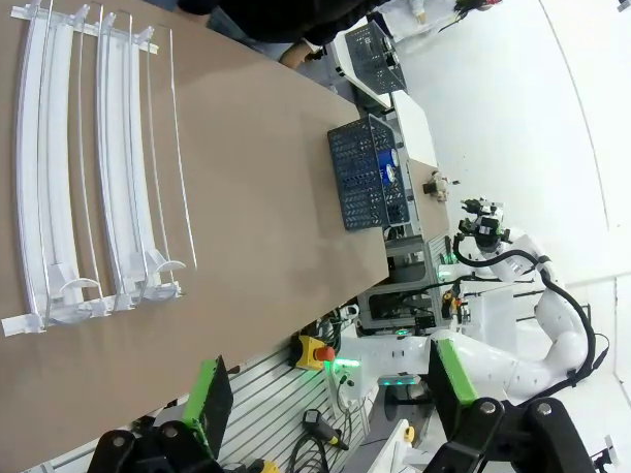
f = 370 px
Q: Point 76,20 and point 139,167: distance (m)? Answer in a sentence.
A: The distance of point 76,20 from point 139,167 is about 0.23 metres.
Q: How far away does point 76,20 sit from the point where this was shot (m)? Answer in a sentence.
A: Along the camera's viewing axis, point 76,20 is 0.36 metres out.
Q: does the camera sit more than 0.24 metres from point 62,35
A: yes
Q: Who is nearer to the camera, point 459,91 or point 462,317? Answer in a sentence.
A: Between point 459,91 and point 462,317, the one that comes first in depth is point 462,317.
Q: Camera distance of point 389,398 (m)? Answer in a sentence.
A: The distance between the camera and point 389,398 comes out to 3.63 metres.
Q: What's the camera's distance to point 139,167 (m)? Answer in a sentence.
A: The distance from the camera to point 139,167 is 0.45 metres.
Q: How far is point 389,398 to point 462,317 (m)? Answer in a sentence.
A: The direct distance between point 389,398 and point 462,317 works out to 1.32 metres.
